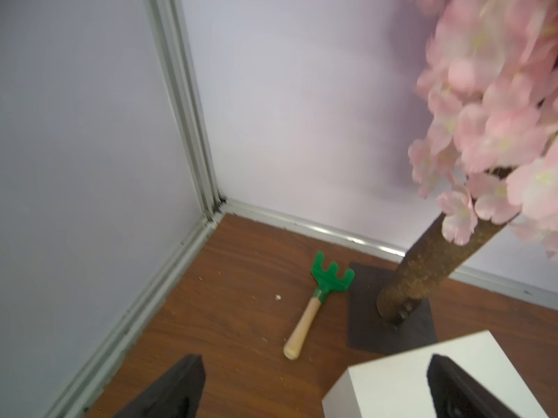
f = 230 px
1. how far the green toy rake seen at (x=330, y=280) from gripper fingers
Approximately 31.4 cm
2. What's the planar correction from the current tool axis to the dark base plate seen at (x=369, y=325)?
Right 9.0 cm and down 21.3 cm
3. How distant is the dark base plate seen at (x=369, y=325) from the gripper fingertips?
Approximately 30.5 cm
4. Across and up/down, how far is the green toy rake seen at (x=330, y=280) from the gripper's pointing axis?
Right 3.2 cm and down 17.7 cm
